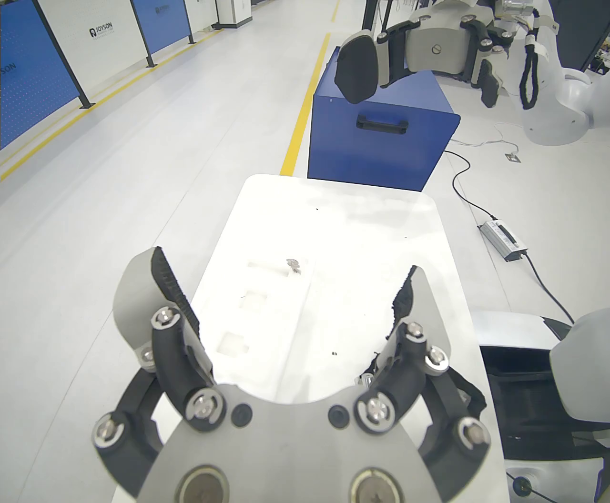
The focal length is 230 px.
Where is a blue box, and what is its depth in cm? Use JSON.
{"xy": [386, 140], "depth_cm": 67.3}
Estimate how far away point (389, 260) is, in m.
0.561
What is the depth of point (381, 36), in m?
0.205
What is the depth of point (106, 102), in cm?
256.8
